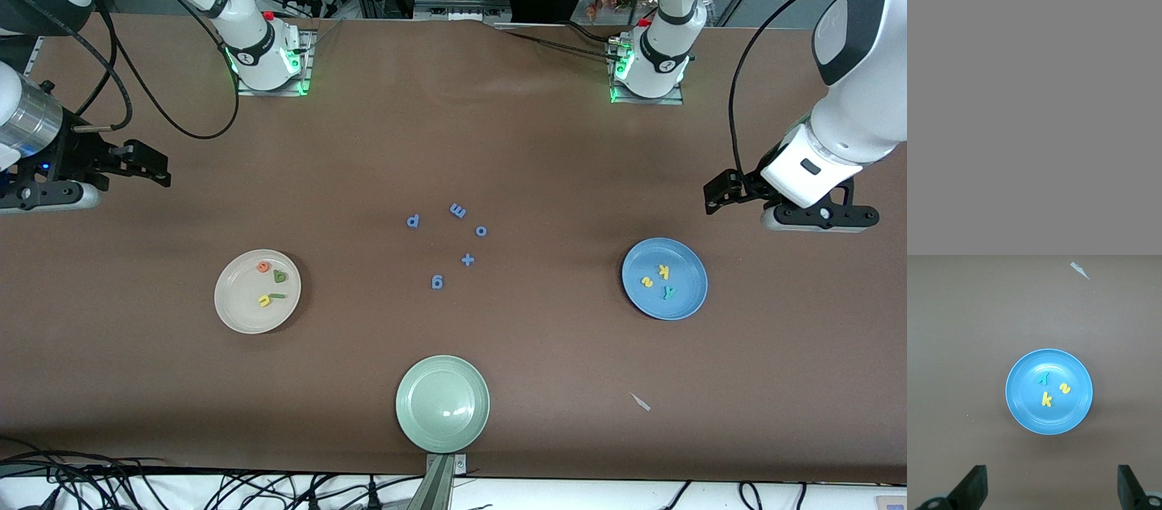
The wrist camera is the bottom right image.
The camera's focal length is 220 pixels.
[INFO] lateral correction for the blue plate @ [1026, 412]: Left.
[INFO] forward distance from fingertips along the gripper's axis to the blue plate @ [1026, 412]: 355 mm.
